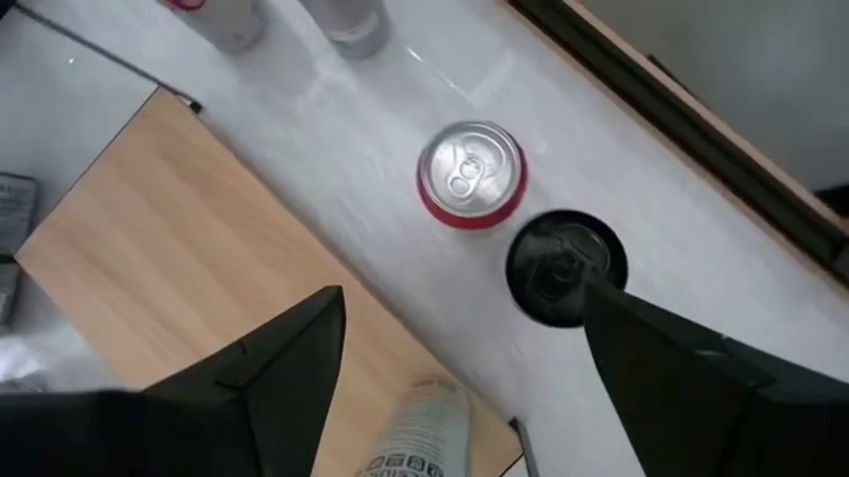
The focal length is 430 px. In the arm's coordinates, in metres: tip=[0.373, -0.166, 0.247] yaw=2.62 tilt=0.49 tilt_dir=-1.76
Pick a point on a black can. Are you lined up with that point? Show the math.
Black can: at (564, 269)
Going straight down, the gripper lands at: (491, 291)
Error right in the picture ≈ 0.037 m
Error up in the picture ≈ 0.013 m
Picture right, in the arm's axes = (cos(yaw), sin(yaw)) = (cos(2.62), sin(2.62)) = (-0.867, 0.498)
Picture up, in the arm's axes = (-sin(yaw), cos(yaw)) = (-0.498, -0.867)
Move = error right × picture right + error up × picture up = 0.037 × (-0.867, 0.498) + 0.013 × (-0.498, -0.867) = (-0.039, 0.007) m
Target = tip + move = (0.373, -0.166) + (-0.039, 0.007) = (0.334, -0.159) m
Length of the move = √((-0.039)² + 0.007²) = 0.040 m
Lined up (within 0.02 m)? 0.040 ≥ 0.02, so no
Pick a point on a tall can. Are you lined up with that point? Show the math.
Tall can: at (472, 174)
Going straight down, the gripper lands at: (491, 291)
Error right in the picture ≈ -0.006 m
Error up in the picture ≈ 0.067 m
Picture right, in the arm's axes = (cos(yaw), sin(yaw)) = (cos(2.62), sin(2.62)) = (-0.867, 0.498)
Picture up, in the arm's axes = (-sin(yaw), cos(yaw)) = (-0.498, -0.867)
Move = error right × picture right + error up × picture up = -0.006 × (-0.867, 0.498) + 0.067 × (-0.498, -0.867) = (-0.028, -0.061) m
Target = tip + move = (0.373, -0.166) + (-0.028, -0.061) = (0.345, -0.227) m
Length of the move = √((-0.028)² + (-0.061)²) = 0.067 m
Lined up (within 0.02 m)? 0.067 ≥ 0.02, so no
